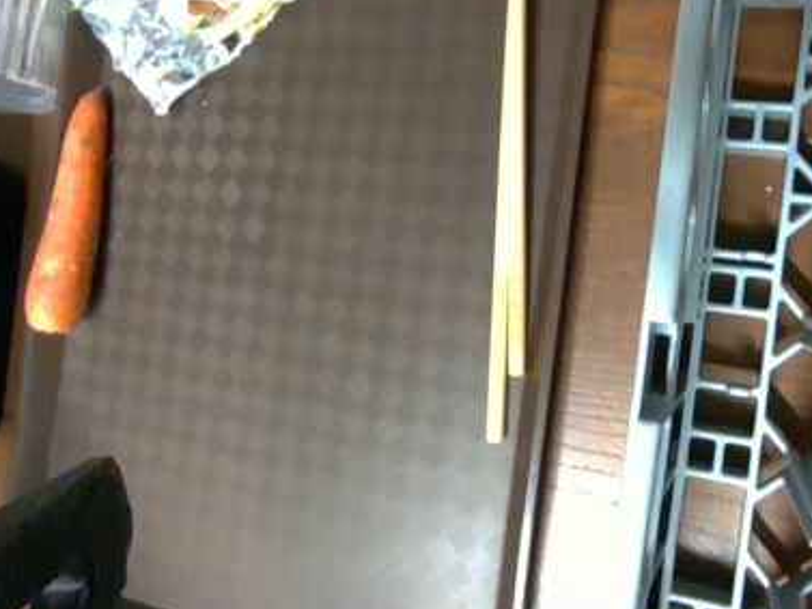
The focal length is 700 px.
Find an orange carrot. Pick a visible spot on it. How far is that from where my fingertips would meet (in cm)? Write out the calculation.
Where the fingertips would meet: pixel (497, 515), depth ≈ 9.5 cm
Orange carrot: pixel (63, 265), depth ≈ 37.0 cm
Forward = object depth - fingertip depth = 37.0 - 9.5 = 27.5 cm
Right of the fingertips ≈ -23.2 cm
Down from the fingertips ≈ -3.1 cm
Straight-line distance = sqrt(forward^2 + right^2 + down^2) = sqrt(27.5^2 + (-23.2)^2 + (-3.1)^2) = 36.1 cm
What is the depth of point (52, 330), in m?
0.375
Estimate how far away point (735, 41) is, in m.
0.285
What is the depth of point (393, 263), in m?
0.340
